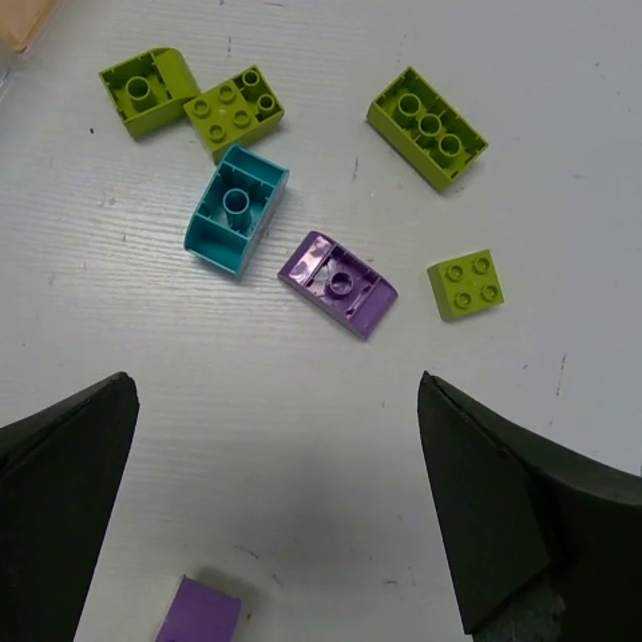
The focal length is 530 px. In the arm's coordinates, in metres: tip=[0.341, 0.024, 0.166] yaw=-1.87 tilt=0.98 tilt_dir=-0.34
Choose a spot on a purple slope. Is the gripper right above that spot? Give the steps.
Purple slope: at (340, 284)
Spot straight below the gripper: (272, 382)
Gap right in the image ≈ 0.037 m
Gap up in the image ≈ 0.054 m
Image right, in the arm's axes = (cos(yaw), sin(yaw)) = (cos(-1.87), sin(-1.87)) = (-0.295, -0.956)
Image up, in the arm's axes = (-sin(yaw), cos(yaw)) = (0.956, -0.295)
Move = gap right * image right + gap up * image up = 0.037 * (-0.295, -0.956) + 0.054 * (0.956, -0.295) = (0.041, -0.051) m
Target = tip + move = (0.341, 0.024) + (0.041, -0.051) = (0.382, -0.027) m
Distance to move = sqrt(0.041^2 + (-0.051)^2) = 0.065 m
Lined up (within 0.02 m)? 0.065 >= 0.02, so no
